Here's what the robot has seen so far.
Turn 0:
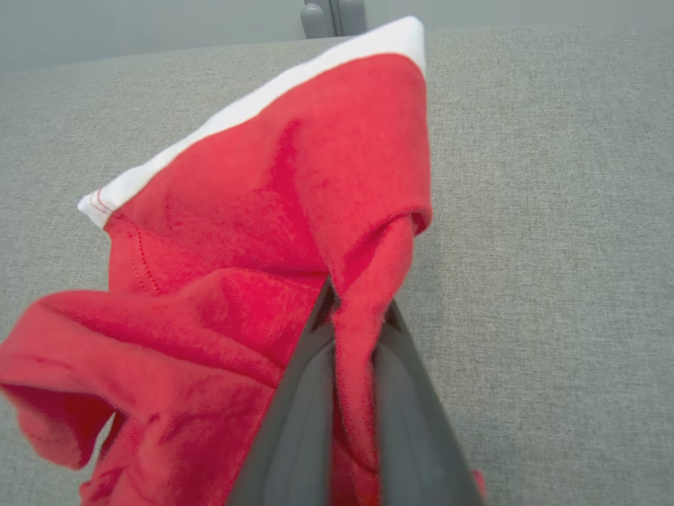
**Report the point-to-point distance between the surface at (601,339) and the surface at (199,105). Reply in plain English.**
Roughly 29.9 cm.

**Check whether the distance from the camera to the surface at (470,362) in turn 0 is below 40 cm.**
Yes

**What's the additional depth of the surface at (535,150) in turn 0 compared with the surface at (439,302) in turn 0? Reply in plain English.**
by 2.9 cm

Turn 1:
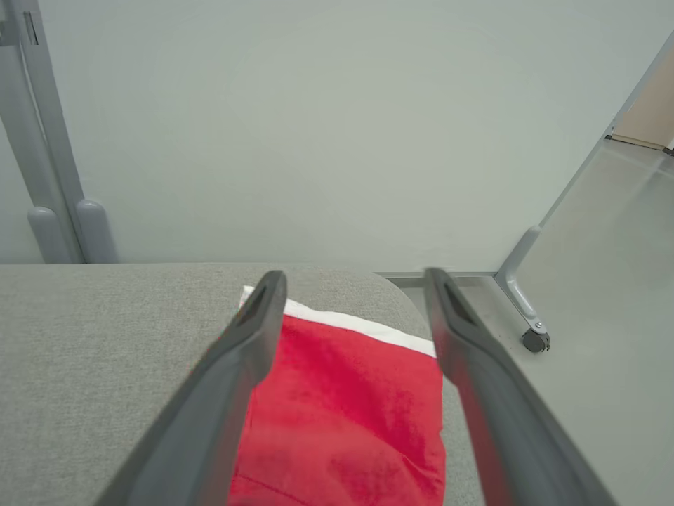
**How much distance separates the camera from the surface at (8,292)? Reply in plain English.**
22.7 cm from the camera.

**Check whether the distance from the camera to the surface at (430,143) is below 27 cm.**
No

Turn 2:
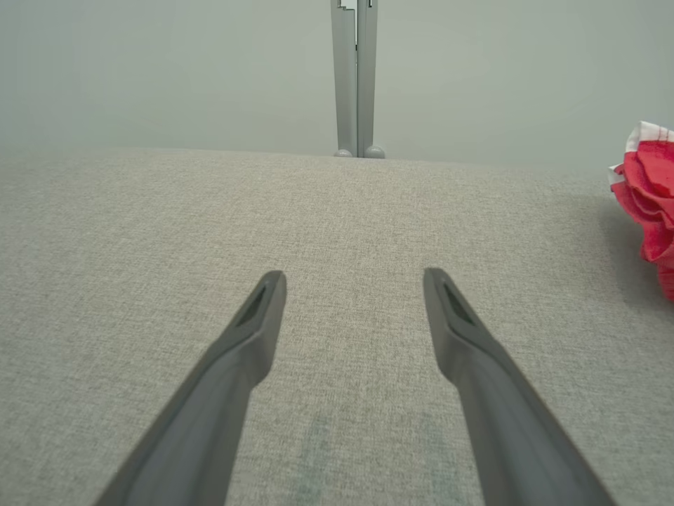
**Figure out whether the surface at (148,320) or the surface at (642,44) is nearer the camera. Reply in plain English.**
I'd say the surface at (148,320).

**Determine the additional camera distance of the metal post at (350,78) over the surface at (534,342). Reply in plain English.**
It's 40.6 cm deeper.

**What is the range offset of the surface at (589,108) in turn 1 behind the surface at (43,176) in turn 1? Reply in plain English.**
Close to 13.6 cm.

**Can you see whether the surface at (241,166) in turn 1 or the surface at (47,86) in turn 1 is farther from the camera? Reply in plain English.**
The farther one is the surface at (241,166) in turn 1.

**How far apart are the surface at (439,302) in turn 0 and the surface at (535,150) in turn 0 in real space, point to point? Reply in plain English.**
Around 11.2 cm, point to point.

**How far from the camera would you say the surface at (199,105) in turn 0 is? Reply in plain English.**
I'd estimate 26.9 cm.

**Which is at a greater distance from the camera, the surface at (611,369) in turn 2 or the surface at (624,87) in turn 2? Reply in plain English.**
The surface at (624,87) in turn 2 is deeper.

